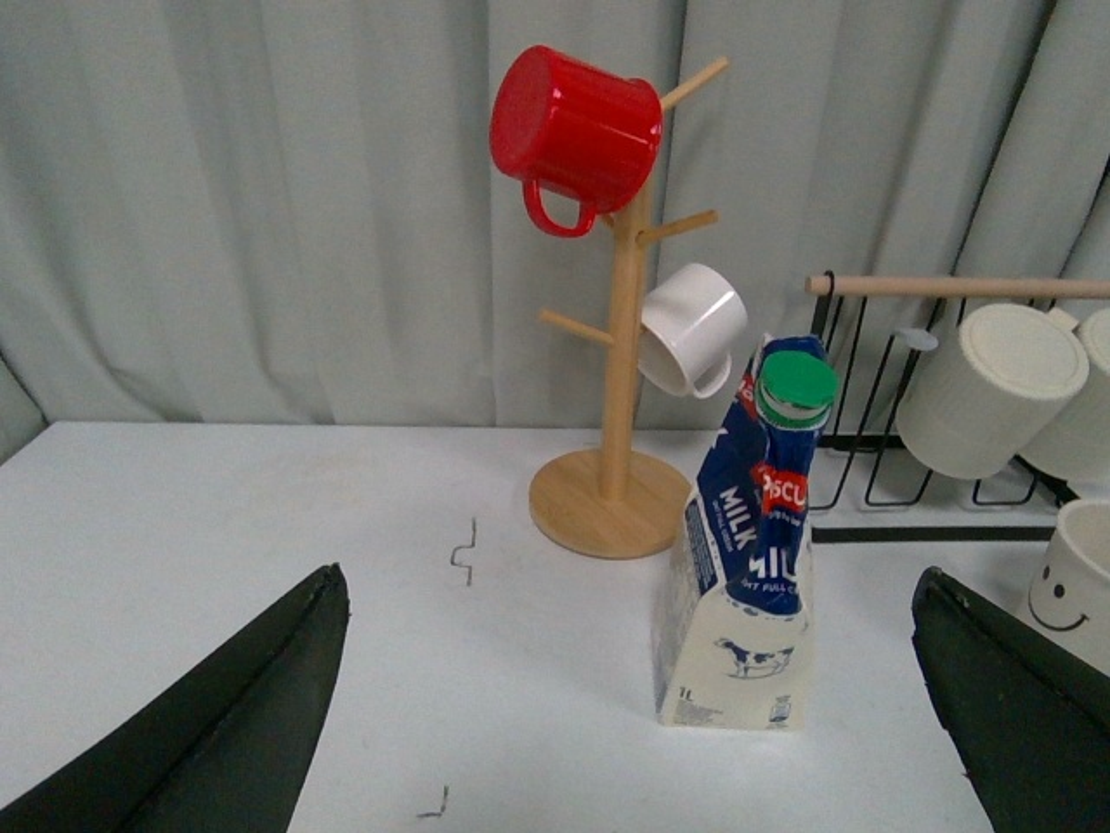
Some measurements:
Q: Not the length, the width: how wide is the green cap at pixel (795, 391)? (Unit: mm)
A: approximately 30 mm
